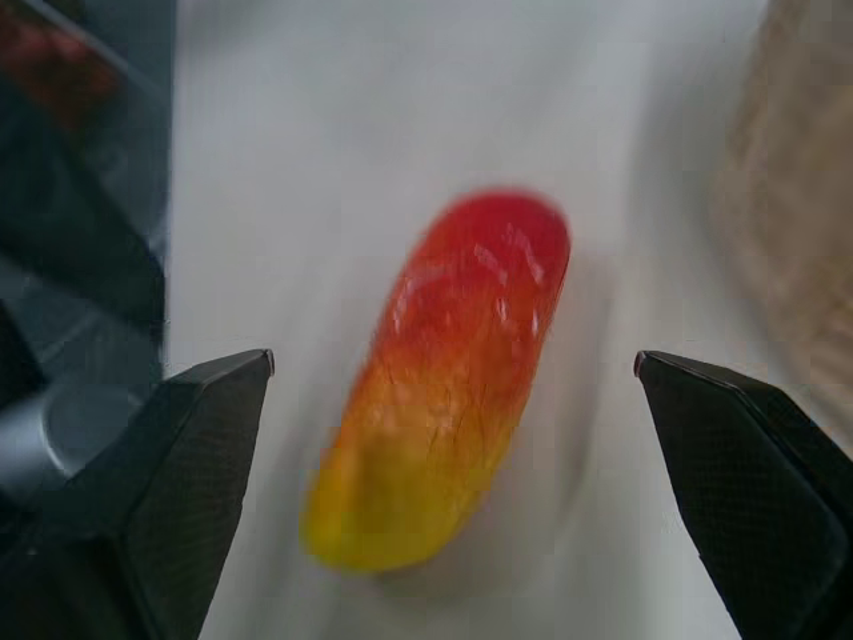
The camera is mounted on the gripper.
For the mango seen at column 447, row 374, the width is 4.4 cm.
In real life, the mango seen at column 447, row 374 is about 11.5 cm long.
